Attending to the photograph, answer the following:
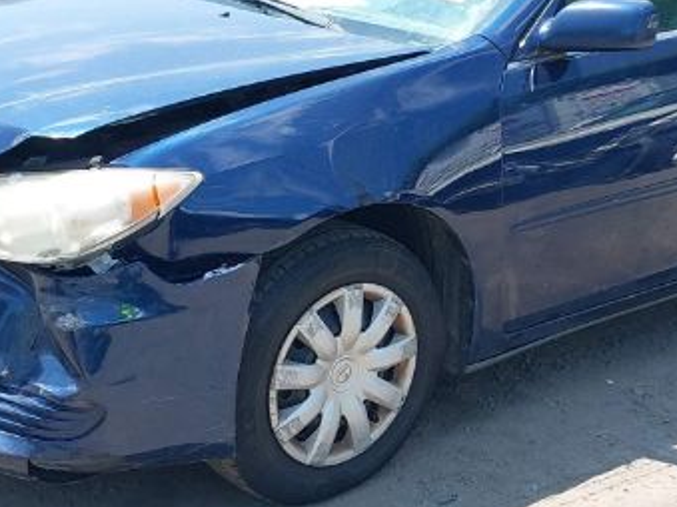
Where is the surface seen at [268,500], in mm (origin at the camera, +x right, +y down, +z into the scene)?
(-187, 666, 4027)

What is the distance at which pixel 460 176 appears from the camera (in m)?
4.16

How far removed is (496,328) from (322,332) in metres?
0.71

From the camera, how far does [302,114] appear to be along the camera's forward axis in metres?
3.89

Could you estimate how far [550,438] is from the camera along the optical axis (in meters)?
4.60

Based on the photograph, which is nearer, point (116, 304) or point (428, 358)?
point (116, 304)

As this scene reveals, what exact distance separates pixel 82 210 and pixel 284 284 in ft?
1.85

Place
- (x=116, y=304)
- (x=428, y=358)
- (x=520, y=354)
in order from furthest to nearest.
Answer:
(x=520, y=354), (x=428, y=358), (x=116, y=304)

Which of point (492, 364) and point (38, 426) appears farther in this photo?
point (492, 364)

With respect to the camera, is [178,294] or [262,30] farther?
[262,30]

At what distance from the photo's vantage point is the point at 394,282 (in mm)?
4066

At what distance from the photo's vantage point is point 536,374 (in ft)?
16.6

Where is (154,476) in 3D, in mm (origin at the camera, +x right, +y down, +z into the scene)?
(-521, 635, 4270)

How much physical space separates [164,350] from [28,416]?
35 centimetres

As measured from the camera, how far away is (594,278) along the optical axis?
4.66m

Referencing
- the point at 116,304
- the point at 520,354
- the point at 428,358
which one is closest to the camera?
the point at 116,304

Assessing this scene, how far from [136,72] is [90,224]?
1.95 feet

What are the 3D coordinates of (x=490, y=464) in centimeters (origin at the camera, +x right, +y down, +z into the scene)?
(45, 63, 441)

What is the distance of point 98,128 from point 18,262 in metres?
0.39

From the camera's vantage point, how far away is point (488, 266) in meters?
4.31

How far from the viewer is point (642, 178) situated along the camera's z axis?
465cm

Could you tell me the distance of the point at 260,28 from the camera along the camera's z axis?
441 centimetres

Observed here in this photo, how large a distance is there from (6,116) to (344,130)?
859 mm
